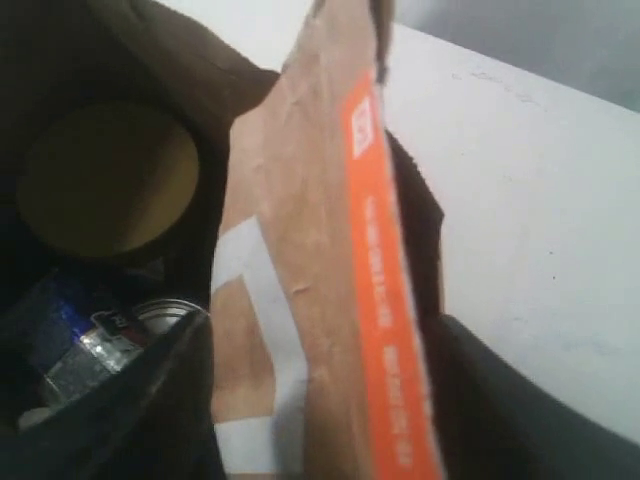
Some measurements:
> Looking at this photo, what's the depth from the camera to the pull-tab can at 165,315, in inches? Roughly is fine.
roughly 11 in
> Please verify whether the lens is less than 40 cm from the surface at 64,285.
yes
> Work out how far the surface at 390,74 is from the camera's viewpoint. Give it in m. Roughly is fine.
roughly 0.51 m
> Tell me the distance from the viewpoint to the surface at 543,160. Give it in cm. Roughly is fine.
roughly 48 cm
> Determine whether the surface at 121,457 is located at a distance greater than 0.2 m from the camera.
no
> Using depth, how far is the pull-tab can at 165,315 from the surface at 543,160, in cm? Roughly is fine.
roughly 38 cm
